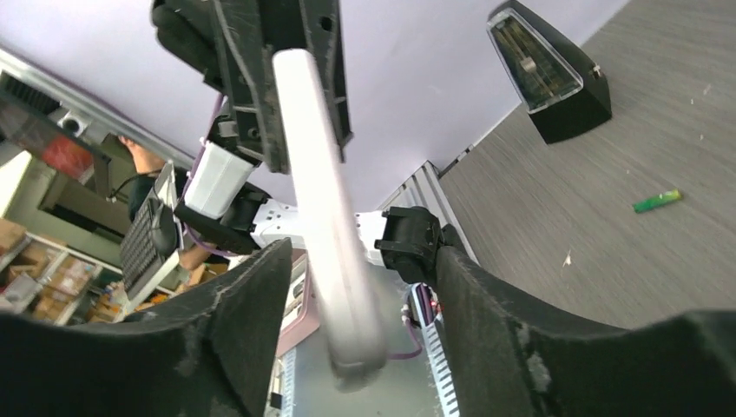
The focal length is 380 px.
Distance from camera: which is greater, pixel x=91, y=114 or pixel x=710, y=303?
Pixel x=91, y=114.
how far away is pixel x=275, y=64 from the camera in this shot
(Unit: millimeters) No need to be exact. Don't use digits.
One hundred forty-eight millimetres.
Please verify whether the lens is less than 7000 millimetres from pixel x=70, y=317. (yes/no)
Yes.
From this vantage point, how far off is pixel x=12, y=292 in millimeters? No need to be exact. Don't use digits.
Two thousand eight hundred ninety-eight millimetres.
